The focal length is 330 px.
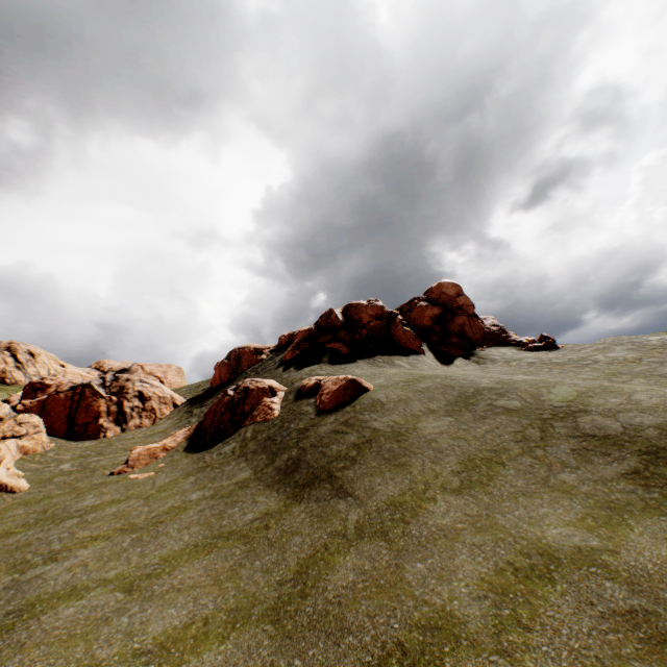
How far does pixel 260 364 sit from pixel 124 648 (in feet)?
84.1

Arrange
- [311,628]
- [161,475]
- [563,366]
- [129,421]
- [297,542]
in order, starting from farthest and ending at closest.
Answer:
[129,421] → [563,366] → [161,475] → [297,542] → [311,628]

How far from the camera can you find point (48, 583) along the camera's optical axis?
9.12 metres

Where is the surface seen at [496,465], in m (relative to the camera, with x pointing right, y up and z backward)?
(5.35, -4.32, -10.93)

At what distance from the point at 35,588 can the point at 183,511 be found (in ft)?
13.6

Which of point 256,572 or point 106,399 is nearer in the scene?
point 256,572

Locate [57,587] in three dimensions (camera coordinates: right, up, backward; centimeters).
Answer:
(-735, -677, -889)

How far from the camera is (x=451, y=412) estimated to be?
47.8ft

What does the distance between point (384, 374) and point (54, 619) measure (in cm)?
1639

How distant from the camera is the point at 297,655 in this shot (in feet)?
20.1

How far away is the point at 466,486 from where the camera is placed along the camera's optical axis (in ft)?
33.1

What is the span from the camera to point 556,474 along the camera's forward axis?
33.5 ft

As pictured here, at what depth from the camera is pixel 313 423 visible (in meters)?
15.7

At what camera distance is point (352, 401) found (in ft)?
53.1

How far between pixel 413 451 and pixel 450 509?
9.43 ft

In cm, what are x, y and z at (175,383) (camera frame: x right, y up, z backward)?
(-2987, -937, -6309)

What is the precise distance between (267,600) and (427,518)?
4.36 meters

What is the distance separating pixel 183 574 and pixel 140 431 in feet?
72.1

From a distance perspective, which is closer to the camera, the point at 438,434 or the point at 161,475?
the point at 438,434

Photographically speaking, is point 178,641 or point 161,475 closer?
point 178,641

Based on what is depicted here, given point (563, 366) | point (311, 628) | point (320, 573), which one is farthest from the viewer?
point (563, 366)

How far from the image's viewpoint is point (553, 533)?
312 inches

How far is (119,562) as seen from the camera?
980 centimetres
